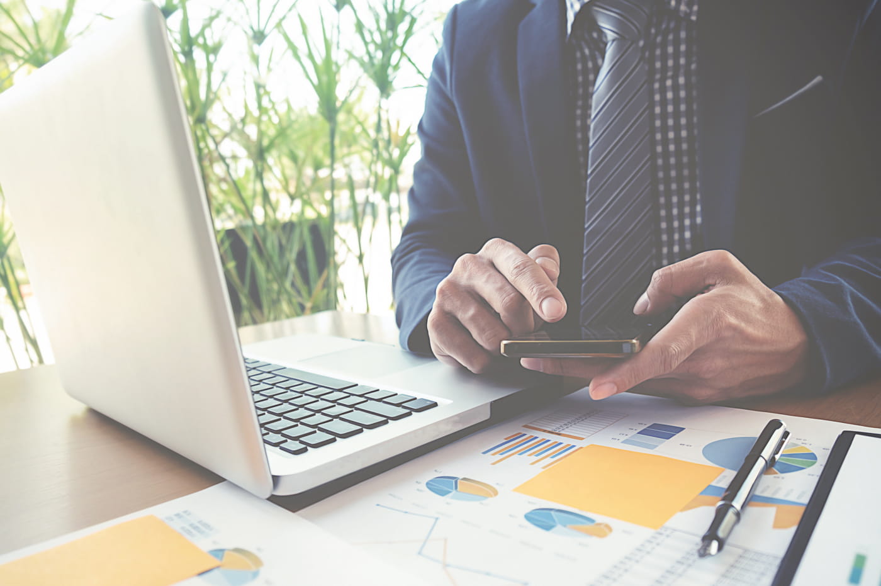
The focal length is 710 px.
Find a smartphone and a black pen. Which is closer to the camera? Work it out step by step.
Smartphone: at (586, 341), depth ≈ 43.0 cm
Black pen: at (744, 486), depth ≈ 33.2 cm
Depths: 33.2 < 43.0
Closer: black pen
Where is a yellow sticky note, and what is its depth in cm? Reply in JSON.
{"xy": [622, 484], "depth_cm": 36.1}
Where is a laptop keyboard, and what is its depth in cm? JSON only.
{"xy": [321, 407], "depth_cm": 44.8}
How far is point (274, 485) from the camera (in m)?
0.351
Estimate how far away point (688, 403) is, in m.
0.476
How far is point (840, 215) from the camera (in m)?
0.706
